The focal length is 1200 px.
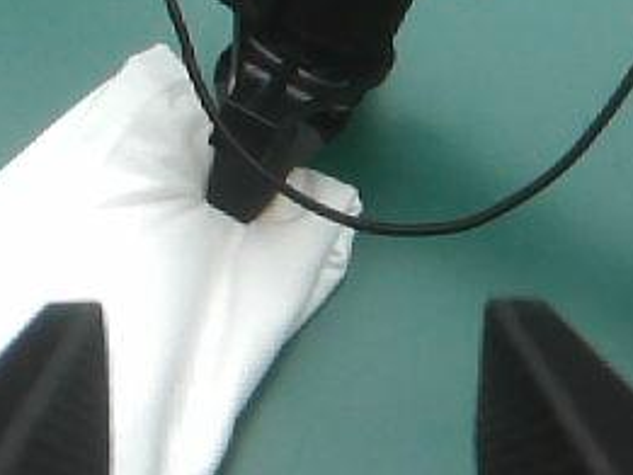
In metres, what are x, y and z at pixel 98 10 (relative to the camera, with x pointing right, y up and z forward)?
(-0.102, 0.105, 0.549)

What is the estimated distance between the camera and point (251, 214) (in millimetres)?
478

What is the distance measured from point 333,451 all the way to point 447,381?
0.171ft

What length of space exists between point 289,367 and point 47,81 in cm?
17.1

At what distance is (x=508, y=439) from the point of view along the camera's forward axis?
109mm

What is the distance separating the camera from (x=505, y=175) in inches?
20.32

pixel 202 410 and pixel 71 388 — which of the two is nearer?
pixel 71 388

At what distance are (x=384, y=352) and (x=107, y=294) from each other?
112 mm

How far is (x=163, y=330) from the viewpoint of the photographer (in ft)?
1.569

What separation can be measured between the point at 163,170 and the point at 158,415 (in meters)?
0.106

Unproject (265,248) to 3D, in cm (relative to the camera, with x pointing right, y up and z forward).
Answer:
(-2.1, -0.4, 49.4)

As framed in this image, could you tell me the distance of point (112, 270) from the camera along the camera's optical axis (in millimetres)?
491

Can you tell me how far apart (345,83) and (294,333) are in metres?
0.108

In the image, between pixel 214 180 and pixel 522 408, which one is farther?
pixel 214 180

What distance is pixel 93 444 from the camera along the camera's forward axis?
113 millimetres

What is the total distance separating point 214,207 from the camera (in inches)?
19.63

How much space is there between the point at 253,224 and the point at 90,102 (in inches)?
3.78

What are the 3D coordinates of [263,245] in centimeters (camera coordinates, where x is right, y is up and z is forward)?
(-2.2, -0.3, 49.4)

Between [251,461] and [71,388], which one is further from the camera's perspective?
[251,461]

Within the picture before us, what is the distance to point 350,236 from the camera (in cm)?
50.0

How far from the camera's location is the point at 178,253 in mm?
493
